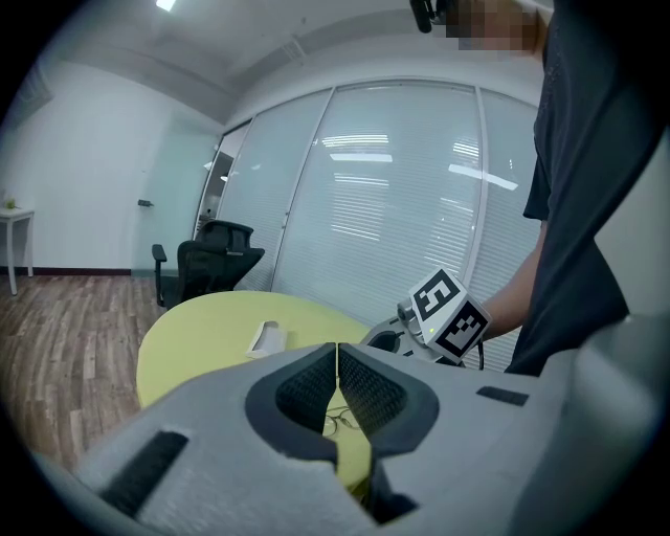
Question: I'd like to know which is nearer the camera: the point at [289, 177] or the point at [379, 365].
Answer: The point at [379, 365] is nearer.

Question: I'd like to know which is nearer the camera: the point at [215, 230] or the point at [283, 253].
Answer: The point at [215, 230] is nearer.

Question: I'd like to know which is nearer the camera: the point at [466, 241] or the point at [290, 220].
Answer: The point at [466, 241] is nearer.

Question: What distance separates the point at [455, 182] from the camera? Round it.
Answer: Looks like 0.63 m.

Question: Any idea how far the point at [283, 253] is from the point at [455, 182]? Round it.
Answer: 1.12 m or so.

Question: In three-dimensional space, how far apart are the point at [215, 230] and the point at [290, 220]? Round it.
Answer: I get 0.49 m.

Question: Tell me how far it is between the point at [466, 241] and the point at [289, 177]. Round it.
Answer: 1.19 m

